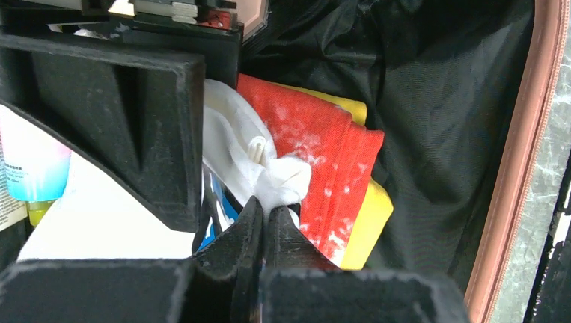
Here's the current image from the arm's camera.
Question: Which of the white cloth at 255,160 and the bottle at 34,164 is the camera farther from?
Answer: bottle

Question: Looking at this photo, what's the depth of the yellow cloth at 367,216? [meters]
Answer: 0.256

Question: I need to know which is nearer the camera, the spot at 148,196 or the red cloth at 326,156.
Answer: spot at 148,196

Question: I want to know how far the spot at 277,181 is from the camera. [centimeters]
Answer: 14.1

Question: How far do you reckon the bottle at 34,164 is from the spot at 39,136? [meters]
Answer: 0.021

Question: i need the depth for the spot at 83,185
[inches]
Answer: 9.2

